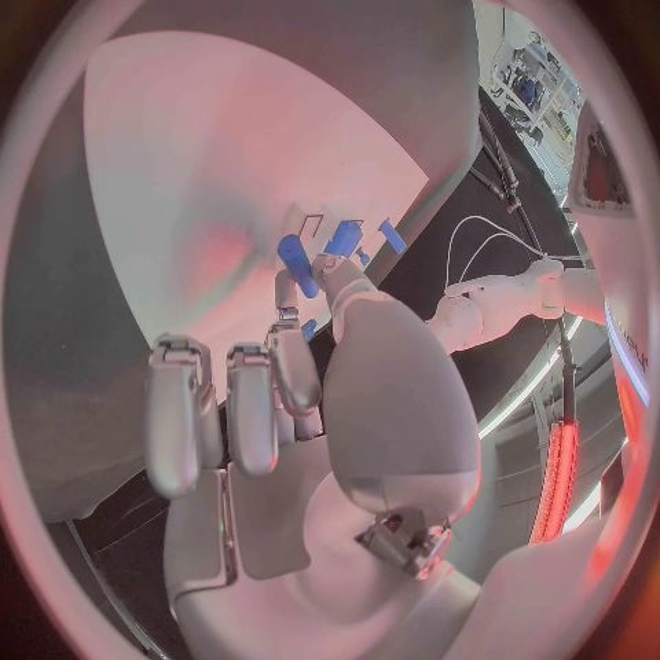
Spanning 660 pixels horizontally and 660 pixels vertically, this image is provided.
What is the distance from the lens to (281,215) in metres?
0.114

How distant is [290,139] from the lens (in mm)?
77

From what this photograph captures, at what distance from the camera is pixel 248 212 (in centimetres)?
9.4

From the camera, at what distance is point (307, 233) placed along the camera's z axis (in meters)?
0.132

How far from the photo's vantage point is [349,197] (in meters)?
0.150

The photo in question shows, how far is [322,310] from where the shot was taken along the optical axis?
0.365 m

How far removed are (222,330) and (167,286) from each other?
7.8 cm

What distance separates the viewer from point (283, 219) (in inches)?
4.66

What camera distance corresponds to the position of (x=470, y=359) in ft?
2.860

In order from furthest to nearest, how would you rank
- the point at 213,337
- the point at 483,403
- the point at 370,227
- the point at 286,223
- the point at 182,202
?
the point at 483,403, the point at 370,227, the point at 213,337, the point at 286,223, the point at 182,202

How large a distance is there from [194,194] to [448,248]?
0.775 m

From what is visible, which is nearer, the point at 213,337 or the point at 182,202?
the point at 182,202

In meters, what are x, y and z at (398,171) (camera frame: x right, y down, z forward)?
(0.084, -0.142, 0.170)

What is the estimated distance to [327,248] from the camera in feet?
0.511

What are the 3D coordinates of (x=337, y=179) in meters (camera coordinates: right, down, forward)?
(0.011, -0.091, 0.124)

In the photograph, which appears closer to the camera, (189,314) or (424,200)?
(189,314)

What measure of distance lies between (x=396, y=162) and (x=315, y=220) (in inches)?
4.57

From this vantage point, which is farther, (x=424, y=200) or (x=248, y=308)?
(x=424, y=200)

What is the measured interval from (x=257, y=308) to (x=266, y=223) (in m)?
0.085

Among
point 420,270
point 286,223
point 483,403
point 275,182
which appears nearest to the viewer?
point 275,182

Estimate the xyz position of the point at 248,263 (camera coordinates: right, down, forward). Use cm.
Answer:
(-5.4, -3.8, 12.5)

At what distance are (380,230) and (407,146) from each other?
0.346 ft

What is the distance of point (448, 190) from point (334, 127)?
556 millimetres
